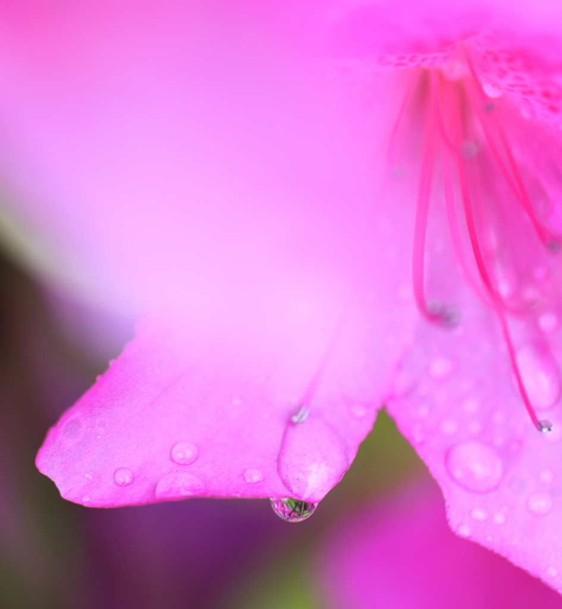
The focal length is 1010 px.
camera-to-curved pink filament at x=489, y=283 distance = 3 inches.
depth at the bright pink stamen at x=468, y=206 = 3 inches.
